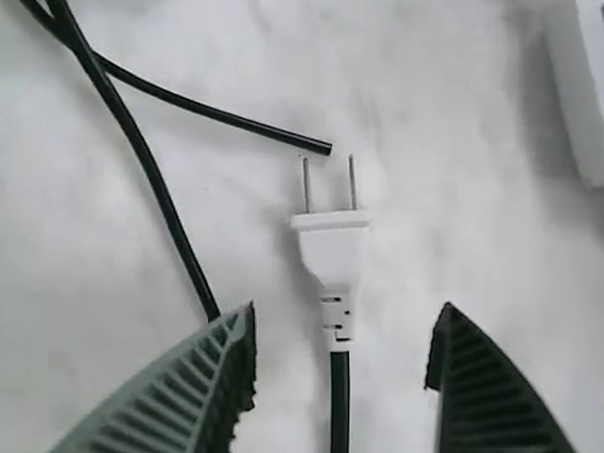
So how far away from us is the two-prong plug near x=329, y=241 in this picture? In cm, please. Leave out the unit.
15.5
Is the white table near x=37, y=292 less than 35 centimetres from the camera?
yes
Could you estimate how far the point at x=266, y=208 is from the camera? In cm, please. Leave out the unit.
16.1
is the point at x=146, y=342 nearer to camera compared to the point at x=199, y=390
no
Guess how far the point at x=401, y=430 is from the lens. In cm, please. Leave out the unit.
16.0
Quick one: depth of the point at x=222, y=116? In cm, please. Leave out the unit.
15.4
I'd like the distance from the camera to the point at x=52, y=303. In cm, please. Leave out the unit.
16.2
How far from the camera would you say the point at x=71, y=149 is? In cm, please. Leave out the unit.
15.7
